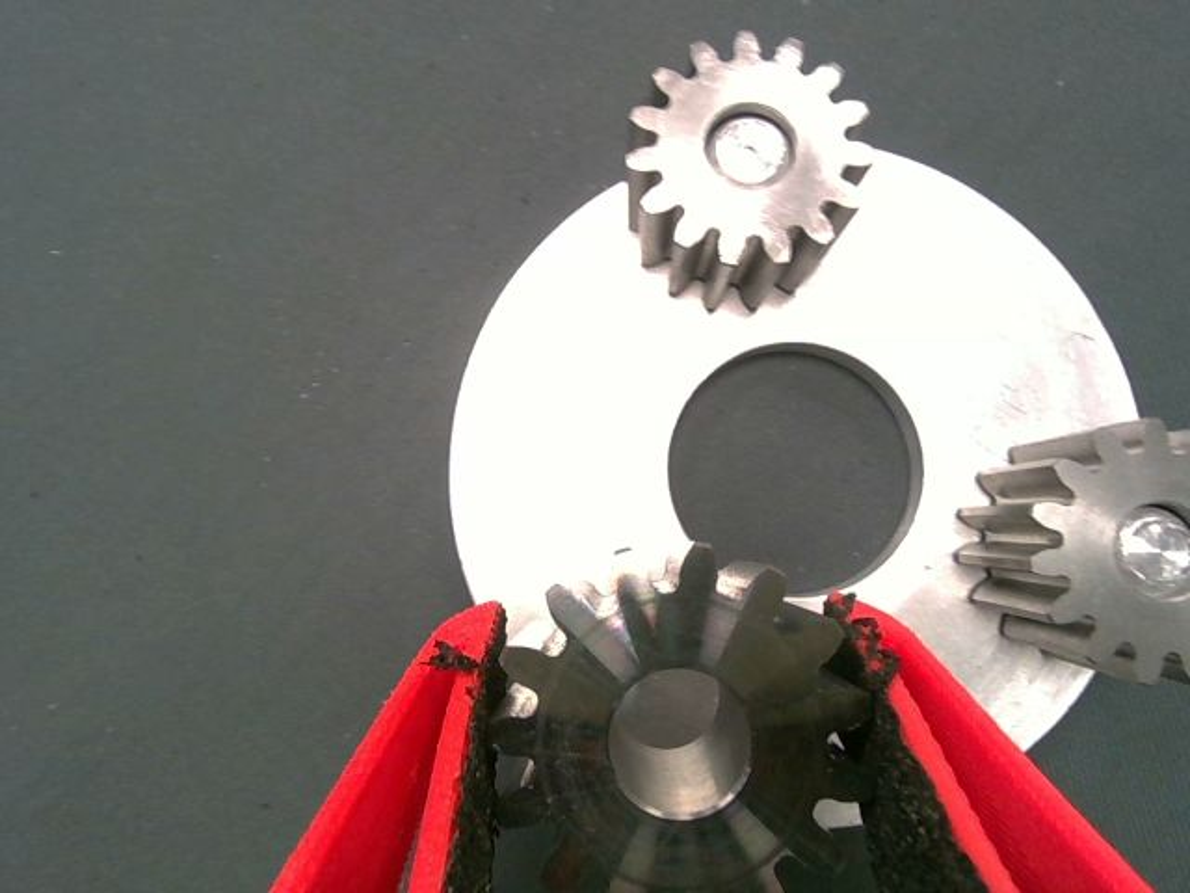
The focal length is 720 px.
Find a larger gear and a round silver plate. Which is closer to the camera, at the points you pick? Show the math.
Larger gear: pixel (675, 726), depth ≈ 7.8 cm
Round silver plate: pixel (936, 298), depth ≈ 14.7 cm
Comparison: 7.8 < 14.7
Closer to the camera: larger gear
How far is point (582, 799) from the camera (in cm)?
7.6
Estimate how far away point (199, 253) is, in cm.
15.2
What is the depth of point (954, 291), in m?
0.147
